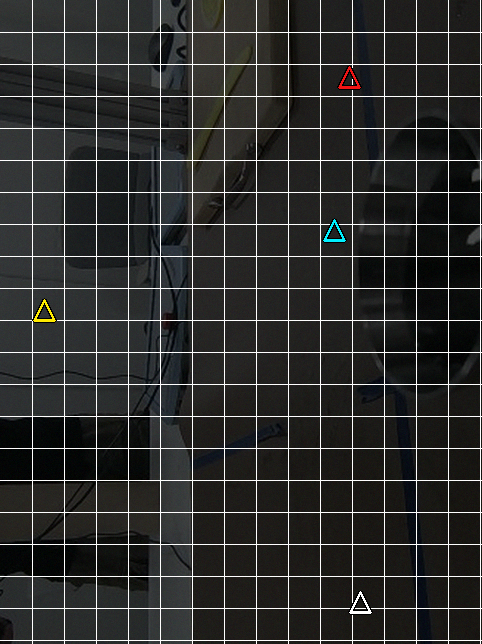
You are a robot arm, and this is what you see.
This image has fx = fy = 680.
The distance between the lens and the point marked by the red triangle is 42.2 centimetres.
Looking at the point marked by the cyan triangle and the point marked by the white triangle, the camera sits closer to the point marked by the white triangle.
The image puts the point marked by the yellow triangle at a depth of 265.4 centimetres.
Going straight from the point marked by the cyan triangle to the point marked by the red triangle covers 9.5 centimetres.
